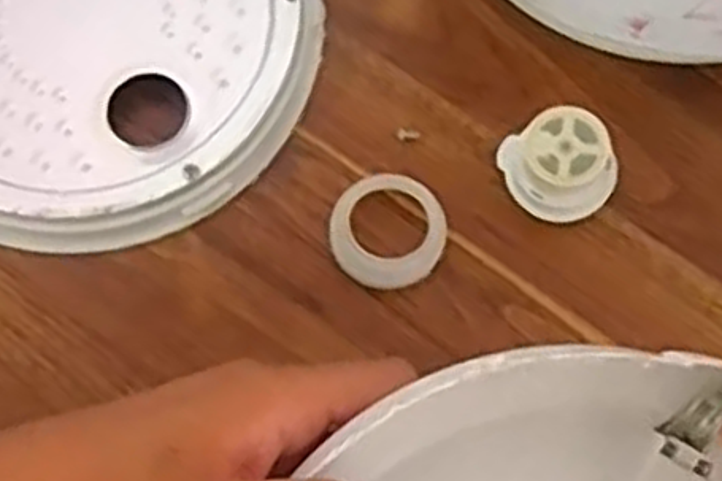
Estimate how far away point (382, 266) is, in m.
0.415
